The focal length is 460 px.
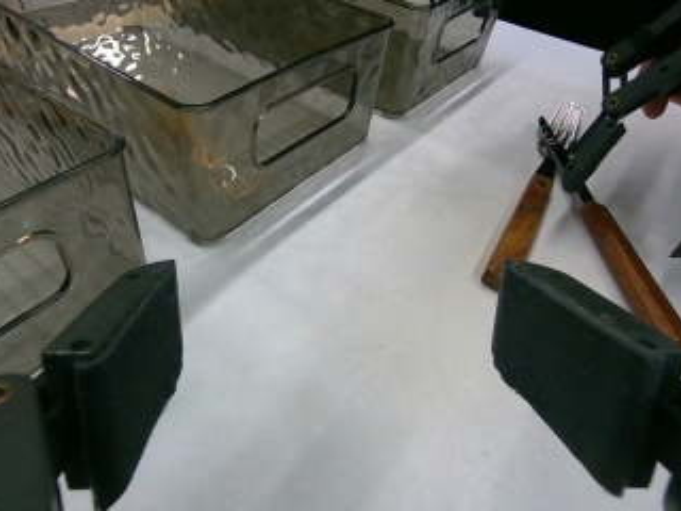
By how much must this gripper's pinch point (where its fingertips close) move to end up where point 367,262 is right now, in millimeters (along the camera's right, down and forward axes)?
(13, -4, 123)

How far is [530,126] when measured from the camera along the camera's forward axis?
36.0 centimetres

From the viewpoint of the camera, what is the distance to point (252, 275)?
22.0cm

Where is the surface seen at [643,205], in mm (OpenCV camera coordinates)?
(189, -31, 305)

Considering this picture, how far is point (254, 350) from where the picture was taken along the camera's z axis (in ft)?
0.629

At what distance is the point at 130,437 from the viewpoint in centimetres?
7.1

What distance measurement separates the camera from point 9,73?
0.595ft

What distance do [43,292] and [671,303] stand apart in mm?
301

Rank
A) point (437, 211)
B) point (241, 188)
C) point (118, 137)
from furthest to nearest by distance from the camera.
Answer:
point (437, 211), point (241, 188), point (118, 137)

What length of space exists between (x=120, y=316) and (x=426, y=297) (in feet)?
0.567

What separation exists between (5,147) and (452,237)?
0.805ft

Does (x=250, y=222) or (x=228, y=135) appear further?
(x=250, y=222)

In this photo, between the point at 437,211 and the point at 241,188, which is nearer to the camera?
the point at 241,188

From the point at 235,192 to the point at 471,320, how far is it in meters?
0.127

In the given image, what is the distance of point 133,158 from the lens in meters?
0.219

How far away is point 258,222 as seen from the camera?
9.70 inches

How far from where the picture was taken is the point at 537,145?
0.339 metres

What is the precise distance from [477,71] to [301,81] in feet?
0.836

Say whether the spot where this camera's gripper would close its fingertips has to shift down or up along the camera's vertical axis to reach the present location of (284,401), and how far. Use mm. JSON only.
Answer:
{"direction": "down", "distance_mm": 49}

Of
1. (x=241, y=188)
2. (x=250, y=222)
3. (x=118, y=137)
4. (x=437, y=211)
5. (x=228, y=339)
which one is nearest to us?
(x=118, y=137)

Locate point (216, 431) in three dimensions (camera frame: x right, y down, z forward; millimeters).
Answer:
(-46, 64, 166)

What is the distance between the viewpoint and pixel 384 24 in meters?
0.256

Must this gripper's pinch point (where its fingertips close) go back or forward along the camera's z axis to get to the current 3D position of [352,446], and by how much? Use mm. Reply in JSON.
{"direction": "forward", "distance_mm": 56}

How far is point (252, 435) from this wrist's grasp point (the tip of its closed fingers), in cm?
8.5

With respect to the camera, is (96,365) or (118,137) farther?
(118,137)

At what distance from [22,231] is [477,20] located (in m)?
0.354

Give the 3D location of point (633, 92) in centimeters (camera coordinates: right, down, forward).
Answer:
(14.3, -8.0, 23.9)
